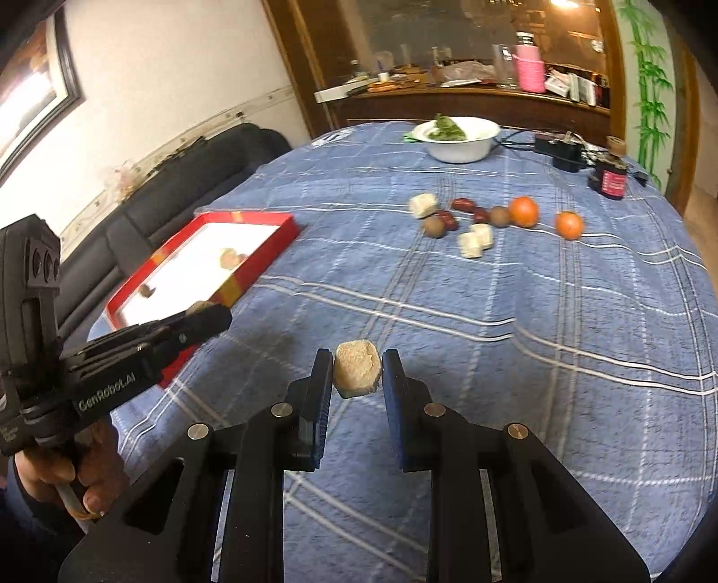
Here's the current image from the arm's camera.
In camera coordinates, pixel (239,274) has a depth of 285mm.
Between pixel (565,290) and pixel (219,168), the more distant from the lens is pixel (219,168).
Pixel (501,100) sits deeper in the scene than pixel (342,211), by 189mm.
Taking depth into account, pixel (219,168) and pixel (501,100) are 1239mm apart.
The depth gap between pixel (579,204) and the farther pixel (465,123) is 181mm.
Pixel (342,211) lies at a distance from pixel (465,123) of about 304mm.
